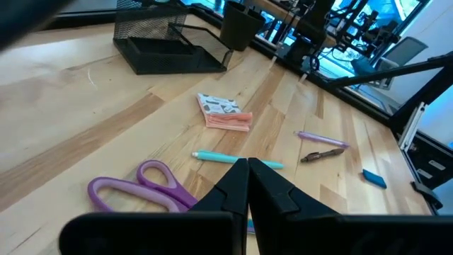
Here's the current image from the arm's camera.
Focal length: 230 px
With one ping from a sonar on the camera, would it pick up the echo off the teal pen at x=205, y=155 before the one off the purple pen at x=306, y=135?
yes
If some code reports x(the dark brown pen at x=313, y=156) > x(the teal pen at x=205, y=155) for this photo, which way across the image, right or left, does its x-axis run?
right
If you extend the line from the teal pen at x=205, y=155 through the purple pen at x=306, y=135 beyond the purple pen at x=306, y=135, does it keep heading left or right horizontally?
right
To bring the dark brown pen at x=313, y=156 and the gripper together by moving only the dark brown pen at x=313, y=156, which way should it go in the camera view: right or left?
left
